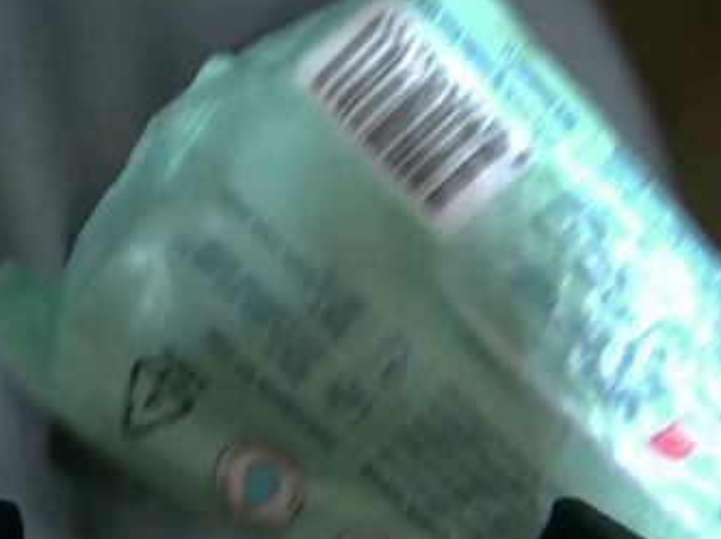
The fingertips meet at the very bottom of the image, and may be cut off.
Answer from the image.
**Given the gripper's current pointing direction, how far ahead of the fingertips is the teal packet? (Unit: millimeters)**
8

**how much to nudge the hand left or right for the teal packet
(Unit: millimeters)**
17 to the right

